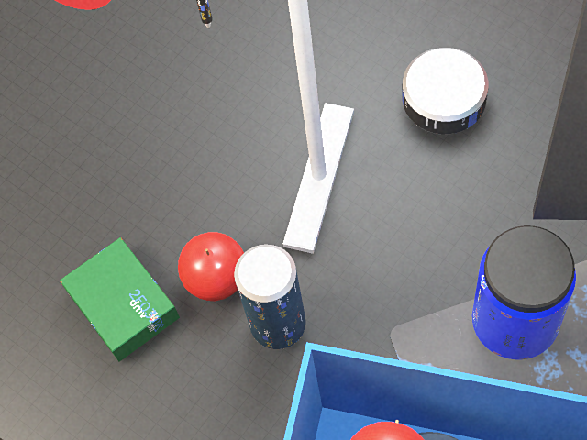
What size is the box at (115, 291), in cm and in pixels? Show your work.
Real size ≈ 9.5 cm
Opposite edges: (91, 259), (150, 338)
Size in the image = √((150 − 91)² + (338 − 259)²) = 99 px
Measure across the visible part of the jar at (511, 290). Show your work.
Real size ≈ 7.7 cm
Opposite edges: (477, 285), (570, 300)
Size in the image = √((570 − 477)² + (300 − 285)²) = 94 px
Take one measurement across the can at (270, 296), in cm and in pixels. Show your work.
Real size ≈ 5.1 cm
Opposite edges: (243, 305), (299, 288)
Size in the image = √((299 − 243)² + (305 − 288)²) = 59 px
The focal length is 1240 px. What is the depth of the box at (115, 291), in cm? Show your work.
Depth = focal length × real size / size in the image = 1240 × 9.5 / 99 = 119.0 cm
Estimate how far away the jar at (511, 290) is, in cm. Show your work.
Depth = focal length × real size / size in the image = 1240 × 7.7 / 94 = 101.6 cm
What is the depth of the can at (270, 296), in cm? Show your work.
Depth = focal length × real size / size in the image = 1240 × 5.1 / 59 = 107.2 cm
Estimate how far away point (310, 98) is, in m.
1.08
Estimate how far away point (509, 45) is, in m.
1.28
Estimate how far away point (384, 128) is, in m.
1.25
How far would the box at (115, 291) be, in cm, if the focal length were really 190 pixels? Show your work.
Depth = focal length × real size / size in the image = 190 × 9.5 / 99 = 18.2 cm
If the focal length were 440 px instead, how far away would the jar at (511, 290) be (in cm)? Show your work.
Depth = focal length × real size / size in the image = 440 × 7.7 / 94 = 36.0 cm
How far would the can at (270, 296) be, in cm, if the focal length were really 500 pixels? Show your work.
Depth = focal length × real size / size in the image = 500 × 5.1 / 59 = 43.2 cm
